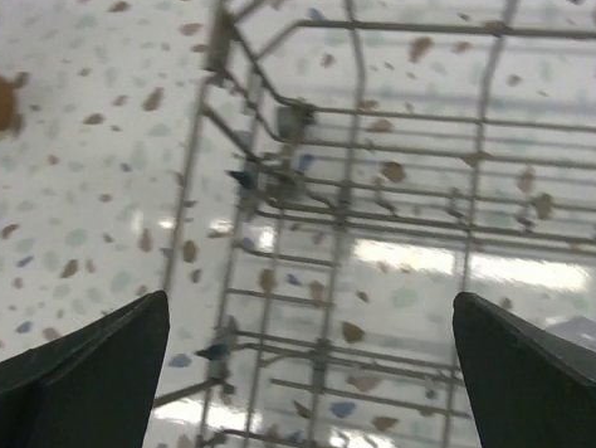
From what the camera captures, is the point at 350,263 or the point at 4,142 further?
the point at 4,142

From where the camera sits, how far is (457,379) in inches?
13.73

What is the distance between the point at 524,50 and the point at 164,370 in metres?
0.378

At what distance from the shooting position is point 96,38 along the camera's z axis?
463 mm

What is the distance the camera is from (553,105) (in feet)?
1.200

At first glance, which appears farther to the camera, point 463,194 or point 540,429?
point 463,194

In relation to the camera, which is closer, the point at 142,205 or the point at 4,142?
the point at 142,205

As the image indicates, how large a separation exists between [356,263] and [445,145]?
114 mm

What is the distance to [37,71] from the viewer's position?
0.471 metres

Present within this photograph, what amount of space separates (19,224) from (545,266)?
0.440 m

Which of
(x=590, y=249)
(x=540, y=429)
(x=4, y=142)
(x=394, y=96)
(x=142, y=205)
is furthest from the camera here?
(x=4, y=142)

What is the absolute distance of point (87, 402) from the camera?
9.6cm

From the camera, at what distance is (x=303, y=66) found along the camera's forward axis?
41.4cm

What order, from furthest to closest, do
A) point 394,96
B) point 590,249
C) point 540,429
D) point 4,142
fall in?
1. point 4,142
2. point 394,96
3. point 590,249
4. point 540,429

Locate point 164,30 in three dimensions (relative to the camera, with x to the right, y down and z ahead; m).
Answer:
(-0.119, -0.171, 0.448)

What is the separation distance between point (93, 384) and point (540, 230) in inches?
13.22

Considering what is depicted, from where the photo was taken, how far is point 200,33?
440 mm

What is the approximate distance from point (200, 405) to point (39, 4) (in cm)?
40.2

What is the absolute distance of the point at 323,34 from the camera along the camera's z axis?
0.415m

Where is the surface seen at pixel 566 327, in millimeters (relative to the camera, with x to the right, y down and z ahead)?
(190, 73, 339)

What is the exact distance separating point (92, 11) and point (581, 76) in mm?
424

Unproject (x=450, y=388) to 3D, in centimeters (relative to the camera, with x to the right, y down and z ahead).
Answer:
(11.1, 11.9, 34.9)

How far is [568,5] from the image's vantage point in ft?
1.232
